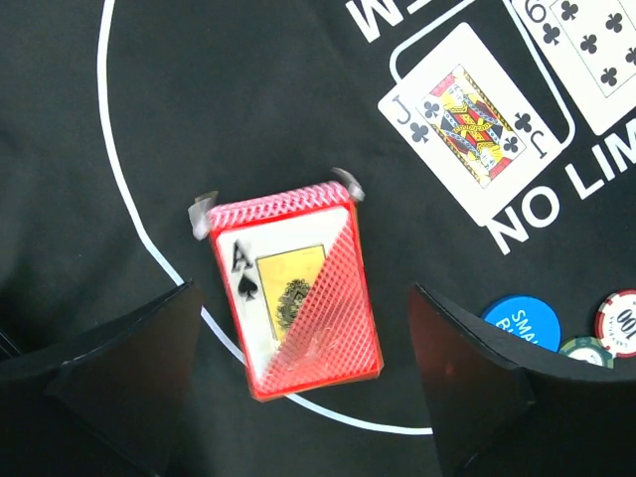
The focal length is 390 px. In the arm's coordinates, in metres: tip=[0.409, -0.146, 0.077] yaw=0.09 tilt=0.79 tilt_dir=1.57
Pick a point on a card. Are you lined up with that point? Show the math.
Card: pixel (460, 111)
Going straight down, the gripper lands at: (300, 275)
Error right in the image: about 0.085 m
Error up in the image: about 0.082 m
Image right, in the arm's axes = (cos(yaw), sin(yaw)) = (cos(0.09), sin(0.09)) = (0.996, 0.090)
Image up, in the arm's axes = (-sin(yaw), cos(yaw)) = (-0.090, 0.996)
Move = error right * image right + error up * image up = 0.085 * (0.996, 0.090) + 0.082 * (-0.090, 0.996) = (0.077, 0.089) m
New position = tip + move = (0.409, -0.146) + (0.077, 0.089) = (0.486, -0.057) m
Length of the move = sqrt(0.077^2 + 0.089^2) = 0.118 m
Lined up (within 0.02 m)? 0.118 >= 0.02, so no
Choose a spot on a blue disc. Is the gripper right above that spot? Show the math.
Blue disc: pixel (520, 315)
Going straight down, the gripper lands at: (300, 275)
Error right in the image: about 0.124 m
Error up in the image: about -0.028 m
Image right, in the arm's axes = (cos(yaw), sin(yaw)) = (cos(0.09), sin(0.09)) = (0.996, 0.090)
Image up, in the arm's axes = (-sin(yaw), cos(yaw)) = (-0.090, 0.996)
Move = error right * image right + error up * image up = 0.124 * (0.996, 0.090) + (-0.028) * (-0.090, 0.996) = (0.126, -0.017) m
New position = tip + move = (0.409, -0.146) + (0.126, -0.017) = (0.535, -0.163) m
Length of the move = sqrt(0.126^2 + (-0.017)^2) = 0.127 m
Lined up (within 0.02 m)? 0.127 >= 0.02, so no
